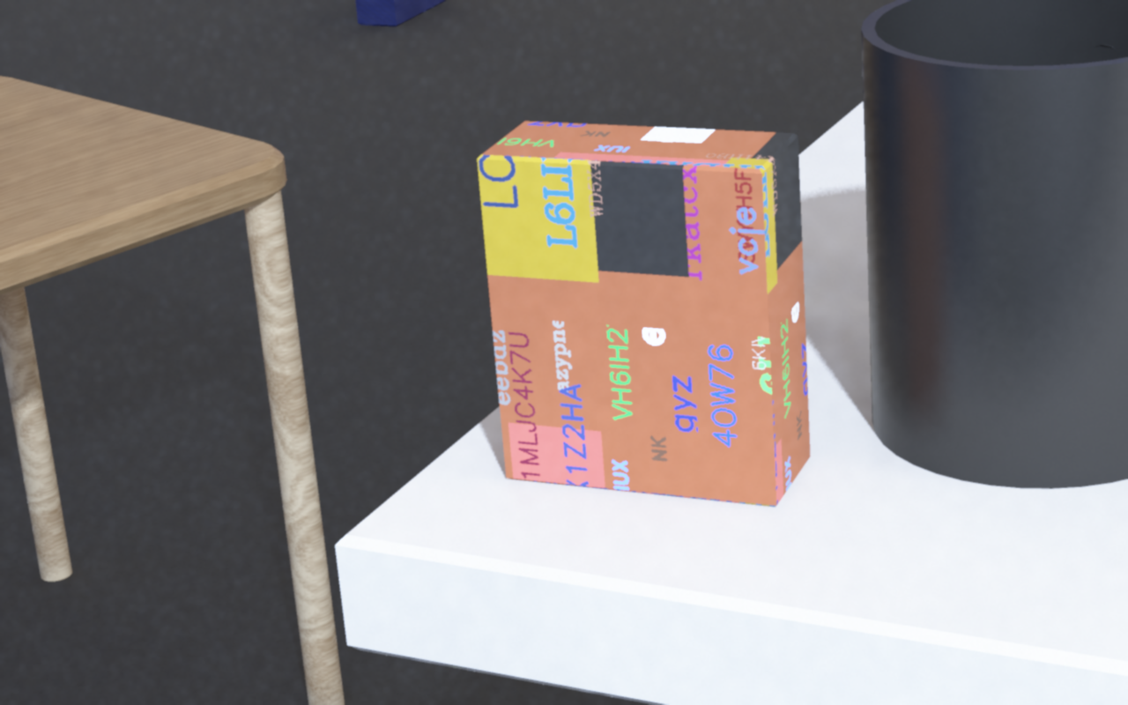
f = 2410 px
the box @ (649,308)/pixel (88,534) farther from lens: Pixel (88,534)
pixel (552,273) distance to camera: 0.54 m
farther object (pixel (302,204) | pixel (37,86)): Pixel (302,204)
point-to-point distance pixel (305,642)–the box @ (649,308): 1.38 m
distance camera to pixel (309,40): 3.88 m
